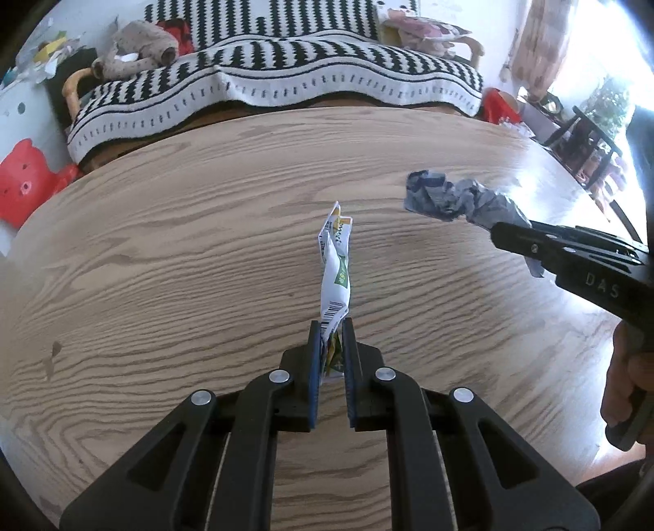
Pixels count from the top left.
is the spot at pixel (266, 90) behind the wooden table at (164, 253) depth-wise yes
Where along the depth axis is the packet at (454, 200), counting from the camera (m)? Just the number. 0.152
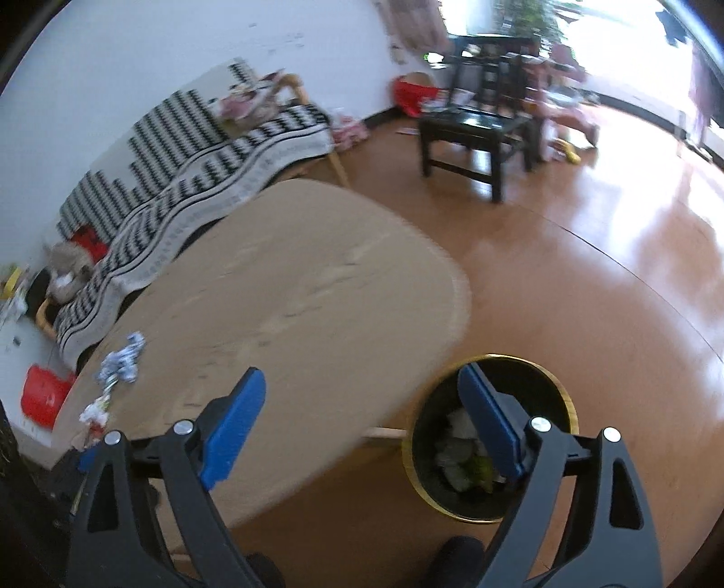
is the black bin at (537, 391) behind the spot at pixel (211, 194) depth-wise no
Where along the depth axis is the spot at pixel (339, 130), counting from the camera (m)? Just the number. 1.569
